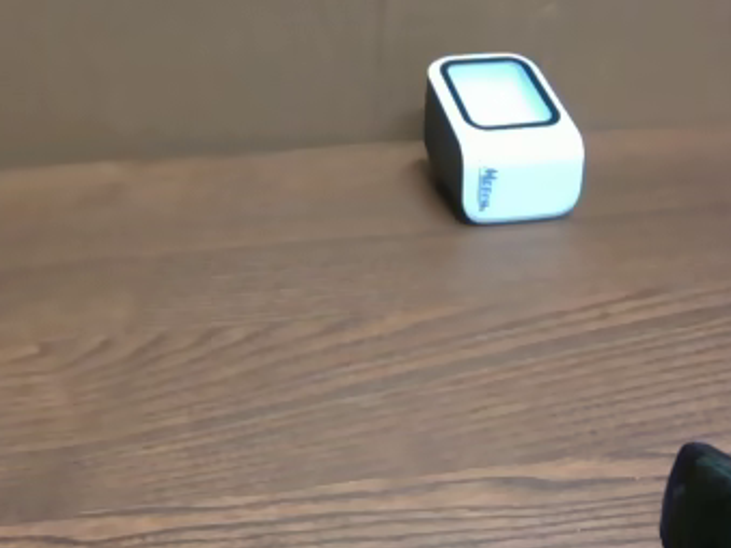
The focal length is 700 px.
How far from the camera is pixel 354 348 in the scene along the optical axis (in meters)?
0.389

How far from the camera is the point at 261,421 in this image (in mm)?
339

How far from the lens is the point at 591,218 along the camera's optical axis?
52.9 centimetres

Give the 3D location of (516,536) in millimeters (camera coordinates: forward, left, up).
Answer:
(295, -59, -105)

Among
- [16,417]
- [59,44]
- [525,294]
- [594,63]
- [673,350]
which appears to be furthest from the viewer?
[594,63]

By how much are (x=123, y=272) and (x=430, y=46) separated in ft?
1.088

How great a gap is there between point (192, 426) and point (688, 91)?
0.575 m

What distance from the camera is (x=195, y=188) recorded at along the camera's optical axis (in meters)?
0.549

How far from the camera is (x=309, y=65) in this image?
59.2 cm

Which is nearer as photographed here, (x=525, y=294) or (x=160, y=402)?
(x=160, y=402)

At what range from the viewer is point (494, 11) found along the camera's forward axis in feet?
1.974

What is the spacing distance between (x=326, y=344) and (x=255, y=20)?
30.8 cm

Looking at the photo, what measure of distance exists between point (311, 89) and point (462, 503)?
0.403 m

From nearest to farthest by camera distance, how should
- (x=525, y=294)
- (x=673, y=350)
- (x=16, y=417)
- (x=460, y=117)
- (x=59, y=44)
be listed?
(x=16, y=417), (x=673, y=350), (x=525, y=294), (x=460, y=117), (x=59, y=44)

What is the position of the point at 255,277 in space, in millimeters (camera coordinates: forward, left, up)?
(446, 71, -2)

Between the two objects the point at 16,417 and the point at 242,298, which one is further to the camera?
the point at 242,298

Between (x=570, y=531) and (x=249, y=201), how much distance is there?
0.332 metres

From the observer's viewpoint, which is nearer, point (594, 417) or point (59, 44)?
point (594, 417)

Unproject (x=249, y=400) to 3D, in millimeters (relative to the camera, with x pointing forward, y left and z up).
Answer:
(352, 59, -63)

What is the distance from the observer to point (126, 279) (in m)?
0.437

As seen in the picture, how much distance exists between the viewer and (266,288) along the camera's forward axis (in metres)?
0.437

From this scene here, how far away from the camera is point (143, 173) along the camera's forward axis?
1.866 feet

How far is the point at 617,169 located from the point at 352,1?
26.1 centimetres
